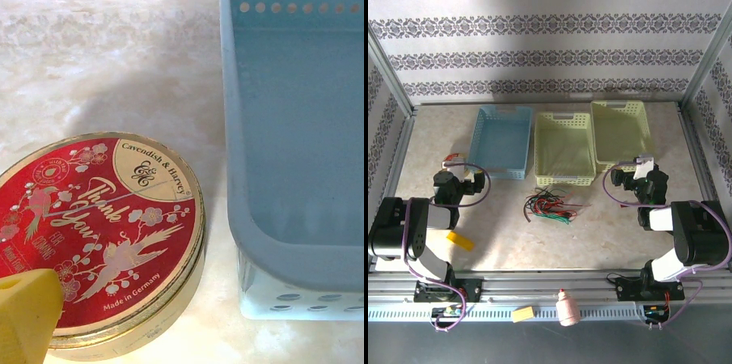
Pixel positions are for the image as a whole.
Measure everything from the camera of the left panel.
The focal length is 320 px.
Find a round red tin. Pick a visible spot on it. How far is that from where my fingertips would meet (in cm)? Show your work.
Where the fingertips would meet: pixel (217, 288), depth ≈ 9.4 cm
Round red tin: pixel (83, 235), depth ≈ 12.6 cm
Forward = object depth − fingertip depth = 12.6 − 9.4 = 3.2 cm
Right of the fingertips ≈ -5.3 cm
Down from the fingertips ≈ -0.9 cm
Distance = √(forward² + right² + down²) = √(3.2² + (-5.3)² + (-0.9)²) = 6.3 cm
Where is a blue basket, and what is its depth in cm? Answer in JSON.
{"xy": [349, 137], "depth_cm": 21.4}
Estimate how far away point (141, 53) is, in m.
0.286
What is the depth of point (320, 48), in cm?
28.7
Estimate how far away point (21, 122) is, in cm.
22.6
